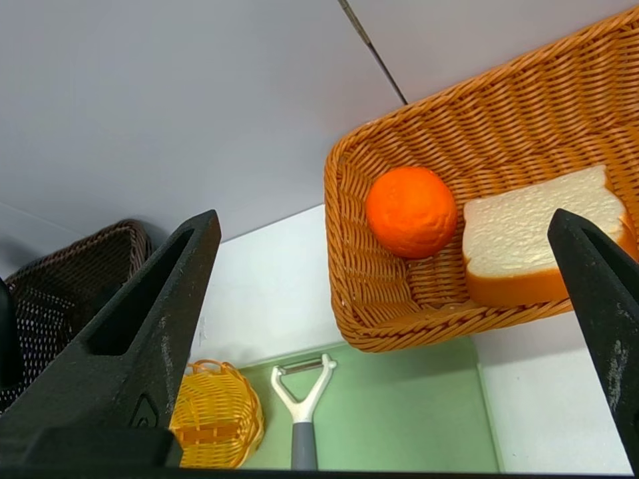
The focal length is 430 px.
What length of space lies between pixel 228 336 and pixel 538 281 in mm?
355

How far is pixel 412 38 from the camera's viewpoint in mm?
309

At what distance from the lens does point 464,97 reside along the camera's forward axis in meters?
0.34

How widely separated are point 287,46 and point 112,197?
27.0 cm

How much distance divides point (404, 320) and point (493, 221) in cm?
9.8

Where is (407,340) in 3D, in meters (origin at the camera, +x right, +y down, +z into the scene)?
(0.059, 0.068, 0.286)

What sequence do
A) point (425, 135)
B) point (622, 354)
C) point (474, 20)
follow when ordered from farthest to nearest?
point (425, 135)
point (474, 20)
point (622, 354)

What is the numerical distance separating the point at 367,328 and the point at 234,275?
0.27 metres

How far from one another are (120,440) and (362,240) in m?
0.31

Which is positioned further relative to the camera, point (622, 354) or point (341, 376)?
point (341, 376)

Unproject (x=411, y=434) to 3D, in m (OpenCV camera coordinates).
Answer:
(0.075, 0.158, 0.344)

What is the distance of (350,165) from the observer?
1.289 ft

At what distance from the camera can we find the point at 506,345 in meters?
0.34

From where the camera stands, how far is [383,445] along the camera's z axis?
1.164 feet

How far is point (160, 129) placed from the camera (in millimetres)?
384

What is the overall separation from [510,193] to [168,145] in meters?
0.30

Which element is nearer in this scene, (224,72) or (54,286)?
(224,72)

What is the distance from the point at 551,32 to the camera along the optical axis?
1.011 feet

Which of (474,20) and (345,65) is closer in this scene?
(474,20)

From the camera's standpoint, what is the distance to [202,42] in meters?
0.31

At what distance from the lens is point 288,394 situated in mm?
416

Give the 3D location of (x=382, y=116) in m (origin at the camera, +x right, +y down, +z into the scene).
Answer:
(0.055, -0.108, 0.378)

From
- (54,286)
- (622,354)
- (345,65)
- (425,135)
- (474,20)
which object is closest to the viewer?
(622,354)
